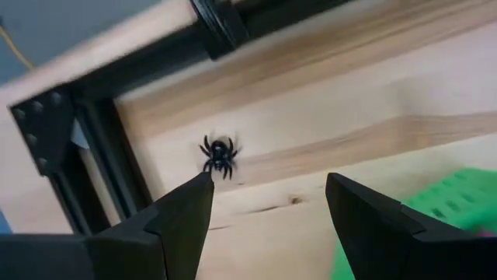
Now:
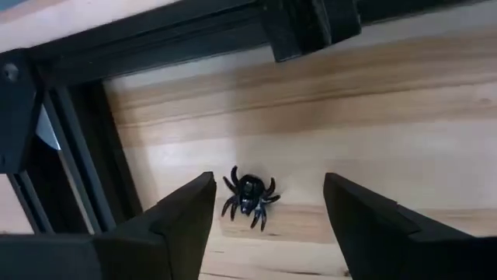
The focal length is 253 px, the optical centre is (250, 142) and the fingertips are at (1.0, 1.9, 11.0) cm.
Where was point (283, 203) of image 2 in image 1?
[243, 157]
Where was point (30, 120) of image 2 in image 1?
[67, 131]
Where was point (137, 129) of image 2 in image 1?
[140, 127]
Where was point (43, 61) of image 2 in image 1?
[78, 89]
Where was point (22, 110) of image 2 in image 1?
[62, 125]
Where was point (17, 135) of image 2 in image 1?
[58, 143]
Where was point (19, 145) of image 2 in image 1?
[58, 150]
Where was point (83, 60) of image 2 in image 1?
[102, 84]
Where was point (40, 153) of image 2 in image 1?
[74, 155]
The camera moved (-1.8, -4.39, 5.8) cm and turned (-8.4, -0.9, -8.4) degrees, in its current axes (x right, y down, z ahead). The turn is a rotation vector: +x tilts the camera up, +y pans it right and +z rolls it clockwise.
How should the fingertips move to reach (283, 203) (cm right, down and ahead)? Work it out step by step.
In image 1: (243, 157)
Lens distortion: small
With the camera's turn undone = (243, 157) rotated by (8.4, 0.9, 8.4) degrees = (248, 119)
Parallax in y = 119 - 203 = -84 px
Pixels from centre = 119 - 142 = -23 px
Depth = (focal length * move down - pixels from centre * move ahead) / parallax = (253 * (-4.39) - (-23) * 5.8) / (-84) = (-1110.67 - (-133.4)) / (-84) = -977.27 / (-84) = 11.6 cm
Right of the camera = (x - centre x) * depth / focal length = (283 - 250) * 11.6 / 253 = 1.5 cm
Down from the camera = (y - centre y) * depth / focal length = (203 - 142) * 11.6 / 253 = 2.8 cm
Offset = (right, down, depth) - fingertips = (1.5, 2.8, 11.6) - (1.0, 1.9, 11.0) = (0.5, 0.9, 0.6) cm
Between the fingers? maybe
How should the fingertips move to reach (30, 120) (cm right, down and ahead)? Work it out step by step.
In image 1: (67, 131)
Lens distortion: small
With the camera's turn undone = (67, 131) rotated by (8.4, 0.9, 8.4) degrees = (75, 67)
Parallax in y = 67 - 120 = -53 px
Pixels from centre = 67 - 142 = -75 px
Depth = (focal length * move down - pixels from centre * move ahead) / parallax = (253 * (-4.39) - (-75) * 5.8) / (-53) = (-1110.67 - (-435)) / (-53) = -675.67 / (-53) = 12.7 cm
Right of the camera ~ -11.2 cm
Down from the camera ~ -1.1 cm
Offset = (right, down, depth) - fingertips = (-11.2, -1.1, 12.7) - (1.0, 1.9, 11.0) = (-12.2, -3.0, 1.7) cm
Between the fingers? no
